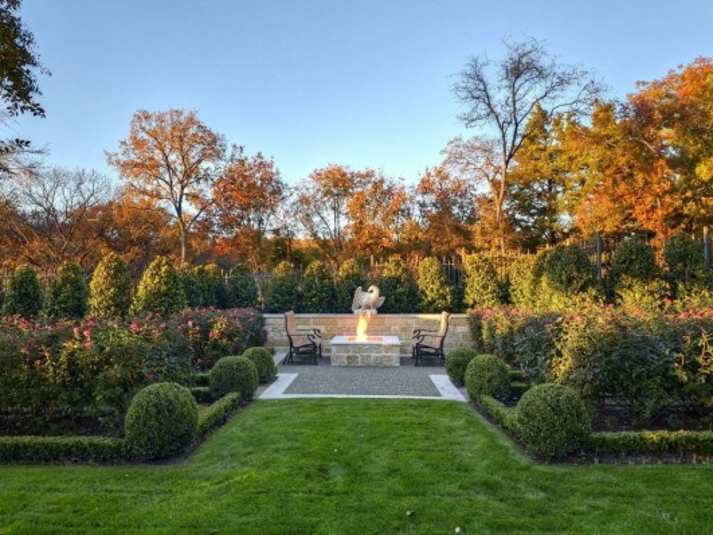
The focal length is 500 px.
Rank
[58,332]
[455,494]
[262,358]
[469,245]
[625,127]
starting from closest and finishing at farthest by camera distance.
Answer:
[455,494], [58,332], [262,358], [625,127], [469,245]

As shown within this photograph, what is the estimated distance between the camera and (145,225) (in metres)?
25.3

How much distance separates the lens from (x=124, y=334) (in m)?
5.22

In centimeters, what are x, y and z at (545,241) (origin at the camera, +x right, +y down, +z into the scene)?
(983, -136, 2552)

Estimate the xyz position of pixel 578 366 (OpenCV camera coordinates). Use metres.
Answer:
(2.26, 1.00, 5.00)

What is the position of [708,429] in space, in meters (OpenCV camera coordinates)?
(3.45, 1.59, 4.78)

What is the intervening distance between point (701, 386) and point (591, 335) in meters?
1.07

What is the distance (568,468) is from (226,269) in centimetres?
2606

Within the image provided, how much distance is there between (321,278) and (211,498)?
10055 mm

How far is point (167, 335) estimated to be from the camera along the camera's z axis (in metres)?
5.77

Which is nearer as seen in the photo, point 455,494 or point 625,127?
point 455,494

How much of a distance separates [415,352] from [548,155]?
1824 cm

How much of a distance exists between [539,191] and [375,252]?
958cm

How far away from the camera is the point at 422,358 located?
1093 cm

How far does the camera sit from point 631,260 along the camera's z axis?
9.97 metres

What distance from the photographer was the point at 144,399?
4492 mm

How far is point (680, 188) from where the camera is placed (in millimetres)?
16962

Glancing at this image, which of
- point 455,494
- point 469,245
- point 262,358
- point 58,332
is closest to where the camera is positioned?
point 455,494

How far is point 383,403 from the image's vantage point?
6.48 m

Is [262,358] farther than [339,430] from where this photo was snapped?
Yes

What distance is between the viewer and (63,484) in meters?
3.88

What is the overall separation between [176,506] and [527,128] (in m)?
21.2
